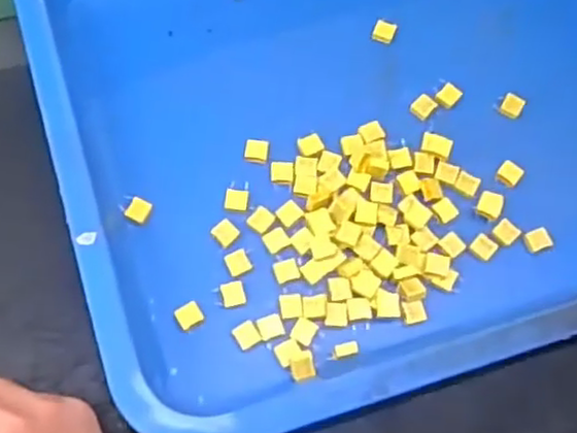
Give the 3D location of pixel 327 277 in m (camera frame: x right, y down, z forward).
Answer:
(0.022, 0.035, 0.405)

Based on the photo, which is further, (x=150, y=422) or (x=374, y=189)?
(x=374, y=189)

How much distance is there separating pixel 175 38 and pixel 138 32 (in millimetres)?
24

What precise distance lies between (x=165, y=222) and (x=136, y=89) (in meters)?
0.090

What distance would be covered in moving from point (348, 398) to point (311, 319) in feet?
0.179

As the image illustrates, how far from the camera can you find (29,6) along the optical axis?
0.428 m

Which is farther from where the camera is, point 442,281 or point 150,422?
point 442,281

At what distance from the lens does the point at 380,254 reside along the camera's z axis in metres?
0.409

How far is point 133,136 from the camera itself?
0.428 metres

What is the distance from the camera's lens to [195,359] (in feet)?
1.269

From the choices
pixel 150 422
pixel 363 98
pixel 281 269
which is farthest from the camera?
pixel 363 98

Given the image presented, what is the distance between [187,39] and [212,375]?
21.8cm

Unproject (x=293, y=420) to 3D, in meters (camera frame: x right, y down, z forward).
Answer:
(0.002, 0.100, 0.352)

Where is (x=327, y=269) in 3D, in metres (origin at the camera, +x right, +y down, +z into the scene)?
(0.022, 0.030, 0.406)

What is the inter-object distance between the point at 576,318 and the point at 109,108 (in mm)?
289

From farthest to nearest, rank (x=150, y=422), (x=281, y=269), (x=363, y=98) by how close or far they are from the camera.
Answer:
(x=363, y=98) → (x=281, y=269) → (x=150, y=422)

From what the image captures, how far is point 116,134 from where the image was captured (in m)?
0.426

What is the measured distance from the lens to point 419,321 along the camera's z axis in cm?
40.1

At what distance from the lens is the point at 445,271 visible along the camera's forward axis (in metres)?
0.410

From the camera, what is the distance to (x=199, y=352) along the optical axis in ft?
1.274

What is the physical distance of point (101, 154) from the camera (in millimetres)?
421

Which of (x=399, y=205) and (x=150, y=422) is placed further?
(x=399, y=205)

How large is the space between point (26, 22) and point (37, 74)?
39mm
